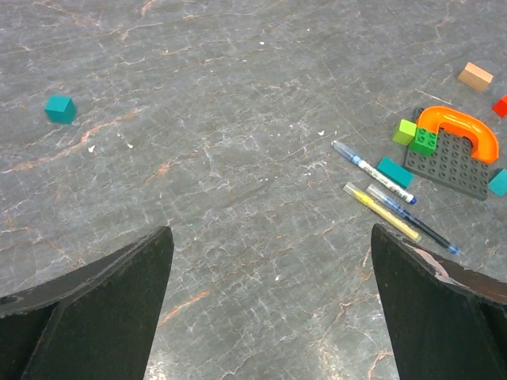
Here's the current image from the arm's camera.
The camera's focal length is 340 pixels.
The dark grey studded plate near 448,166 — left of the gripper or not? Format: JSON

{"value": false}

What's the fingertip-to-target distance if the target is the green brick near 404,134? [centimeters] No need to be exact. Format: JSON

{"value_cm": 42}

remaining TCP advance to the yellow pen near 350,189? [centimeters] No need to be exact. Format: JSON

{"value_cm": 21}

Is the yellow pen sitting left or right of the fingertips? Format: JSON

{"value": "right"}

